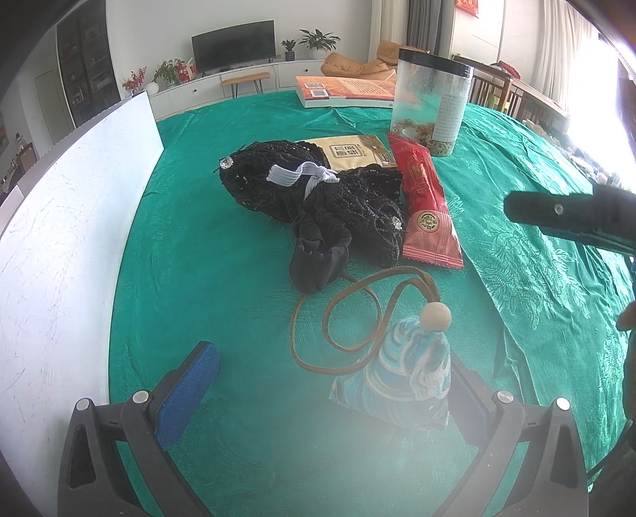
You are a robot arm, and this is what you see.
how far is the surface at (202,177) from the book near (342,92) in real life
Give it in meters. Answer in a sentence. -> A string stretched from the book near (342,92) to the surface at (202,177) would measure 0.276 meters.
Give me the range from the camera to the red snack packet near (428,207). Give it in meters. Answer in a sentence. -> The red snack packet near (428,207) has a depth from the camera of 0.139 meters.
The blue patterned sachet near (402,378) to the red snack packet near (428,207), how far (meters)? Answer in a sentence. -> The blue patterned sachet near (402,378) and the red snack packet near (428,207) are 0.110 meters apart.
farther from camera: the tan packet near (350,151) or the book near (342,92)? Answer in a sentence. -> Of the tan packet near (350,151) and the book near (342,92), the more remote from the camera is the book.
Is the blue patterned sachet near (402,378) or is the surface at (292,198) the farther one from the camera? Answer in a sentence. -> In this photo, of the blue patterned sachet near (402,378) and the surface at (292,198), the more distant one is the surface at (292,198).
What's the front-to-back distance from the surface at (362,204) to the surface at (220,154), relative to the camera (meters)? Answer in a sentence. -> The surface at (220,154) is more remote from the camera than the surface at (362,204) by 0.102 meters.
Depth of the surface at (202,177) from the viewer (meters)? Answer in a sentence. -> From the viewpoint of this photo, the surface at (202,177) is 0.203 meters away.
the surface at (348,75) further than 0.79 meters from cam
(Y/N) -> Y
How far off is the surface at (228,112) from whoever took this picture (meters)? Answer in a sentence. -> The distance from the camera to the surface at (228,112) is 0.328 meters.
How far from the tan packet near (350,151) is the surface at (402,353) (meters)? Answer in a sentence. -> The surface at (402,353) and the tan packet near (350,151) are 0.159 meters apart.
